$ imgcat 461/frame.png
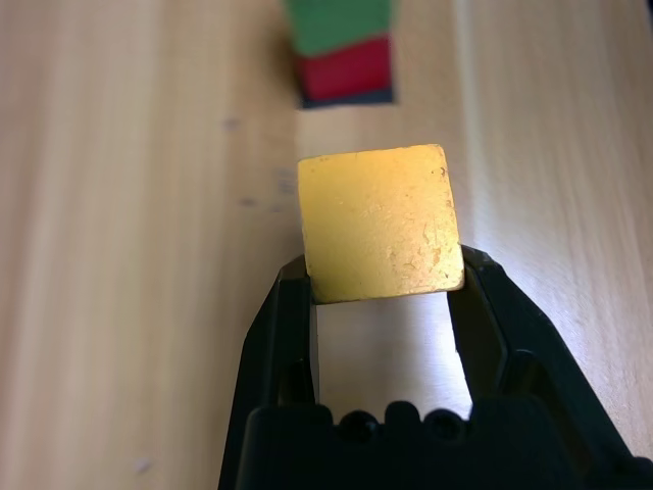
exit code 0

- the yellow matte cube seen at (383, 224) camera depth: 4.3 inches
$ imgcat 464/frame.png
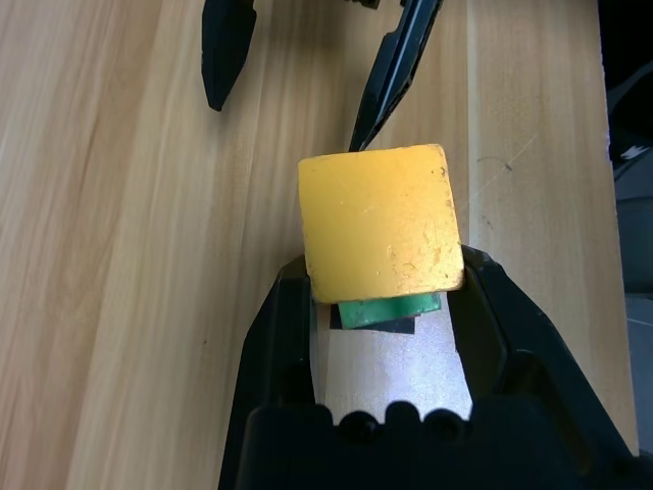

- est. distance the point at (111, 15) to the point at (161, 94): 2.8 inches
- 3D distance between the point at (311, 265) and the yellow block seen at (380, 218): 0.9 inches
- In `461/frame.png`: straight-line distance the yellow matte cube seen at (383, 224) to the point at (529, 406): 2.3 inches
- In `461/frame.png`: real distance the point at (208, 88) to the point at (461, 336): 7.1 inches
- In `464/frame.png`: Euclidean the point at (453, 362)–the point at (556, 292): 3.0 inches
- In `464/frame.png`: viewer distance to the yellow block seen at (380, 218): 4.4 inches
